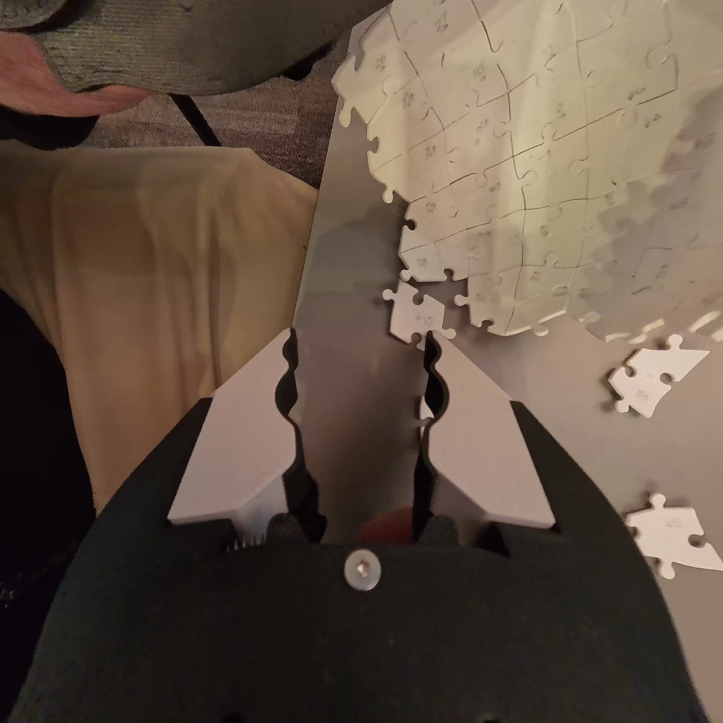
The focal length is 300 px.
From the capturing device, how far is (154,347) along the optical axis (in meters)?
0.171

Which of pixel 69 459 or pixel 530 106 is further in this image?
pixel 69 459

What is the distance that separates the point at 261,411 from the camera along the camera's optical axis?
0.086 m

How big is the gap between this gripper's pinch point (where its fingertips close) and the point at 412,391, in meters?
0.040

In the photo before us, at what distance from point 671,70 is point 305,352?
16.4cm

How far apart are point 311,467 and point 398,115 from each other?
0.160 meters

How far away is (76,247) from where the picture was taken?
16.8 cm

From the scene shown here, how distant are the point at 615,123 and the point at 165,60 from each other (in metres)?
0.141

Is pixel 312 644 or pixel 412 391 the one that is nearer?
pixel 312 644

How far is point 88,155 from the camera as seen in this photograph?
0.191m

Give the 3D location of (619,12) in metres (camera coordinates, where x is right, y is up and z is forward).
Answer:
(0.081, 0.109, 0.095)

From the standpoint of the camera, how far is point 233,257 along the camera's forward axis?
7.28 inches

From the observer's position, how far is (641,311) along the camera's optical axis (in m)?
0.102

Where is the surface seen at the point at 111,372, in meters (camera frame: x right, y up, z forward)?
(-0.135, -0.006, 0.164)

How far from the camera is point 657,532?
134 millimetres

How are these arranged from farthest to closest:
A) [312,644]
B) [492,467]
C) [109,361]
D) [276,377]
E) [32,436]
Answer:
[109,361] → [32,436] → [276,377] → [492,467] → [312,644]

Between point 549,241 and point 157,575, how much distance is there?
170 millimetres

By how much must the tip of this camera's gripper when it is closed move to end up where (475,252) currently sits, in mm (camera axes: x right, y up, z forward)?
(57, 40, 0)

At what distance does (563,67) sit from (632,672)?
0.165 meters

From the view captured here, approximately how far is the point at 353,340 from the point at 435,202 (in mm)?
78

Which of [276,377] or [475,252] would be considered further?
[475,252]

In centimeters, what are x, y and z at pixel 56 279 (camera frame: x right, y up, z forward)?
(-16.5, 4.4, 16.3)

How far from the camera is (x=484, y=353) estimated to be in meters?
0.153

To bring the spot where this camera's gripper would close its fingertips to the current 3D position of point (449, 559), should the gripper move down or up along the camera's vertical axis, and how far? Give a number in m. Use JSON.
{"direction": "down", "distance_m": 0.048}

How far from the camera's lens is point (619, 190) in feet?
0.376

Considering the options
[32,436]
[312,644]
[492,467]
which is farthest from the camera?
[32,436]

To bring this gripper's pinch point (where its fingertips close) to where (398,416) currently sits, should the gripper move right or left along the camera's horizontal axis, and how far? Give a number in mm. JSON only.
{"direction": "right", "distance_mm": 18}
